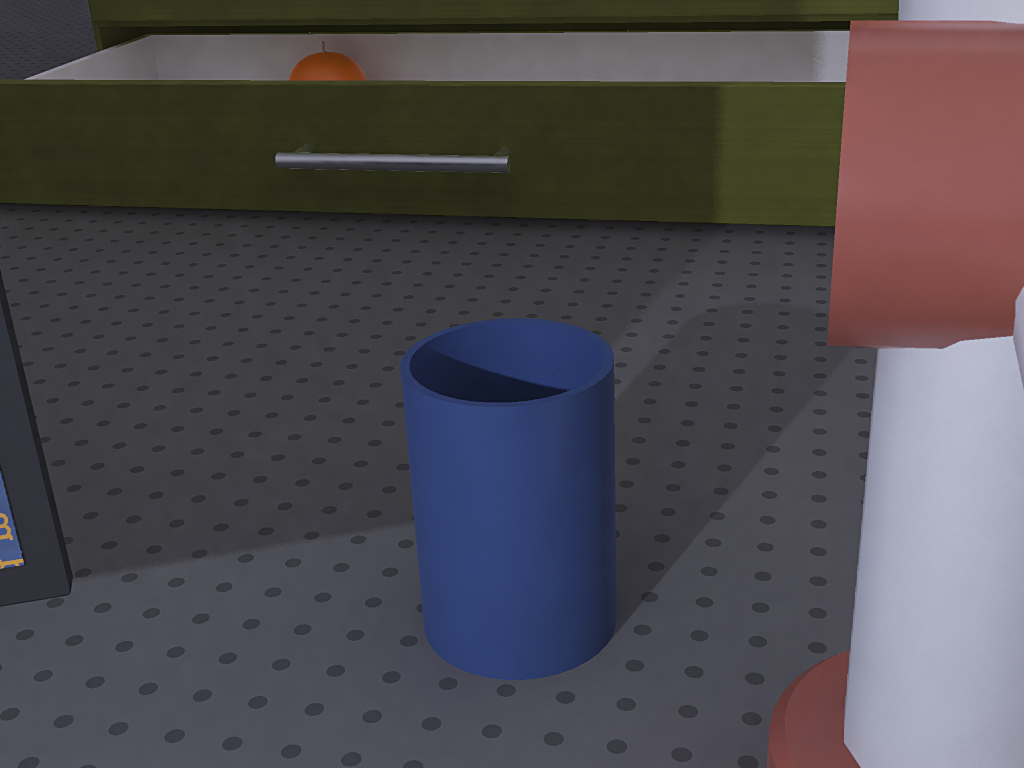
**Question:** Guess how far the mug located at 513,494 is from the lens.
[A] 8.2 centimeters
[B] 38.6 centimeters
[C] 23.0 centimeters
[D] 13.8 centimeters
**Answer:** B

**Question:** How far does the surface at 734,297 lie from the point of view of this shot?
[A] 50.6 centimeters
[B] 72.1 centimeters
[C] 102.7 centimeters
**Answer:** B

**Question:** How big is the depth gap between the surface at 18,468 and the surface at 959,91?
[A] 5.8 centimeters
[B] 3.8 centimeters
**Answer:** A

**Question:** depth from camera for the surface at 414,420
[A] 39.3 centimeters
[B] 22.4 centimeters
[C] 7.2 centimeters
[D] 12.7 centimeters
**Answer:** A

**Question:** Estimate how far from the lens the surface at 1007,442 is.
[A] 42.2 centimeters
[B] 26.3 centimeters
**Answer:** B

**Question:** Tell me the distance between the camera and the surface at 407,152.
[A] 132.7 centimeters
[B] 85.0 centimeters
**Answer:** B

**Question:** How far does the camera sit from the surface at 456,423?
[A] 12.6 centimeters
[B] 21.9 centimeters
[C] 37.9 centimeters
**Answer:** C

